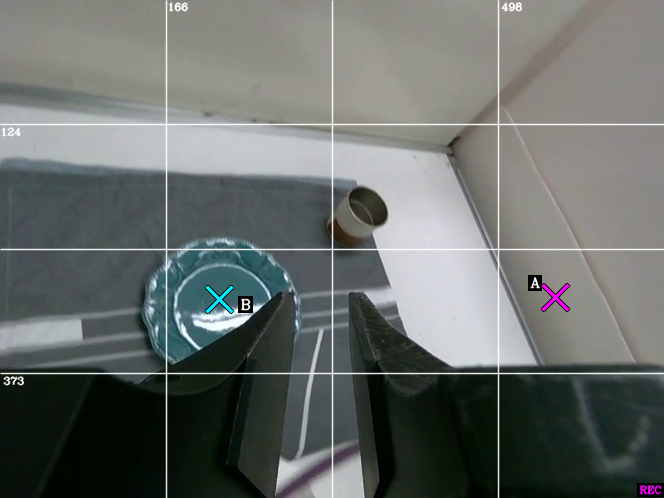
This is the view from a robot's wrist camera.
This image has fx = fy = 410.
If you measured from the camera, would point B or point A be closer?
point B

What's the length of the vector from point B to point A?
67.8 cm

